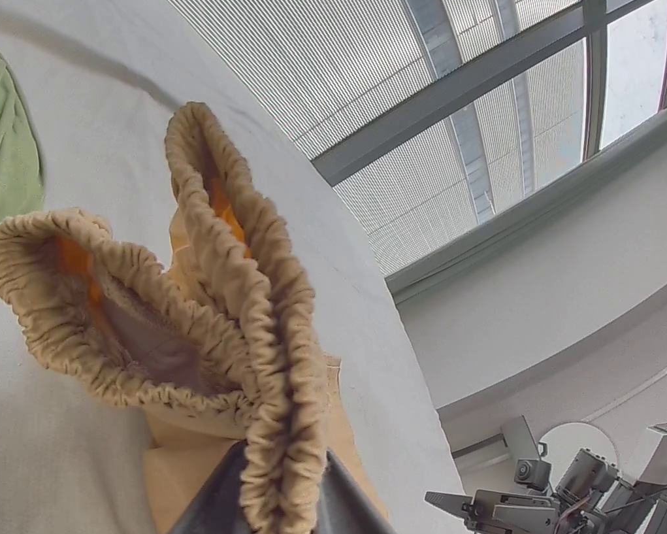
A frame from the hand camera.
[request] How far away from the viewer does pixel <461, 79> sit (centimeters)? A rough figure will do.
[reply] about 135 cm
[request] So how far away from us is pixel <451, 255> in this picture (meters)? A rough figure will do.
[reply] about 2.08 m
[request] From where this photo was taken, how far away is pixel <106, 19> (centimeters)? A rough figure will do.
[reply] about 35 cm
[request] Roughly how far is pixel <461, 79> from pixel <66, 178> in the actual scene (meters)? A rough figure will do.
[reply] about 1.57 m
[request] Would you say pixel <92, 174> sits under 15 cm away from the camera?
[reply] no
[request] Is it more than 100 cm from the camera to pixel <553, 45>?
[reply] yes
